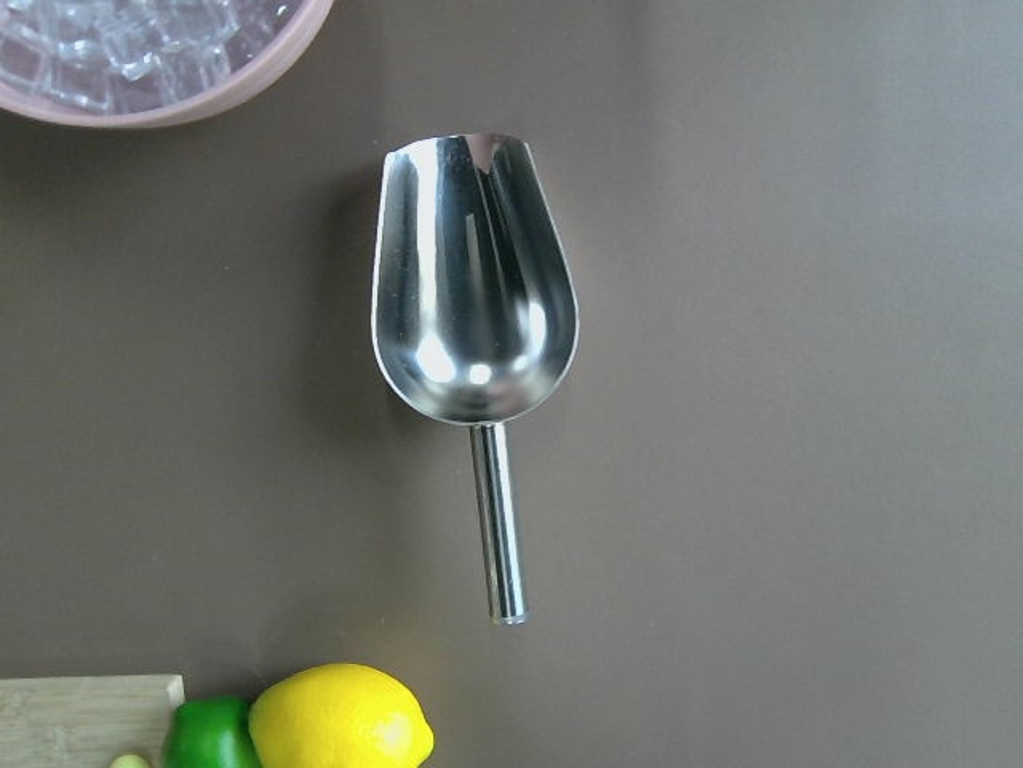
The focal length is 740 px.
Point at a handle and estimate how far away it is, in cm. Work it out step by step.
Position in the image: (496, 496)
Edges: (486, 424), (509, 623)
Size in pixels = √((509 − 486)² + (623 − 424)²) = 200 px
Real size ≈ 9.3 cm
Depth = focal length × real size ÷ size in pixels = 740 × 9.3 ÷ 200 = 34.4 cm
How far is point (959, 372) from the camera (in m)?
0.40
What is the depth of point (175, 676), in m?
0.40
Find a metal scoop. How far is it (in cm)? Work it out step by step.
Position in the image: (473, 296)
Edges: (386, 379), (561, 379)
Size in pixels = 561 − 386 = 175 px
Real size ≈ 8.2 cm
Depth = focal length × real size ÷ size in pixels = 740 × 8.2 ÷ 175 = 34.7 cm
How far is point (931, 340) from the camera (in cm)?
39.9
